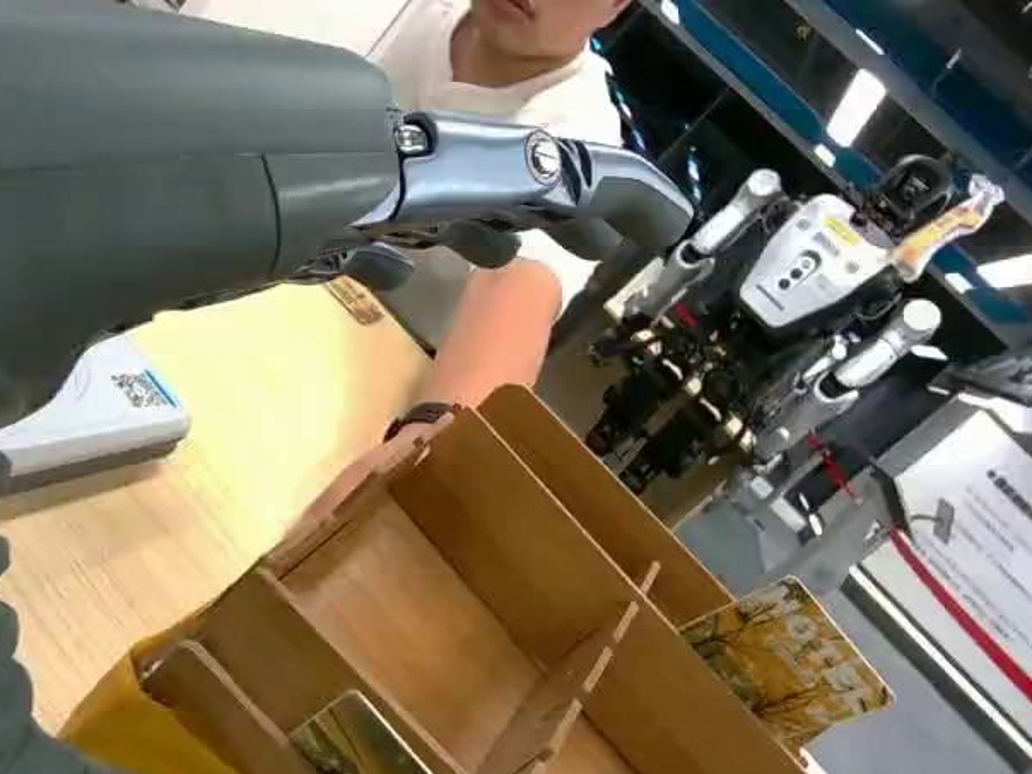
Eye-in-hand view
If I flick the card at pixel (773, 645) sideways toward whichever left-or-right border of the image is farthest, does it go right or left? left
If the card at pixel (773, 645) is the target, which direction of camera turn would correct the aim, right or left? right
